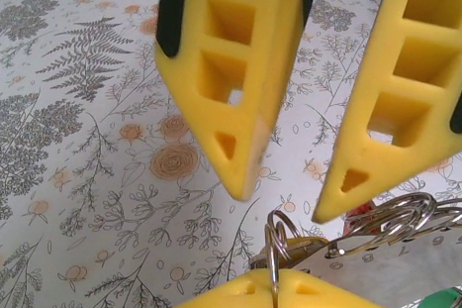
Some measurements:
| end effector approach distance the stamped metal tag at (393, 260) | 1 cm |
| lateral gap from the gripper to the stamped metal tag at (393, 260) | right 3 cm |
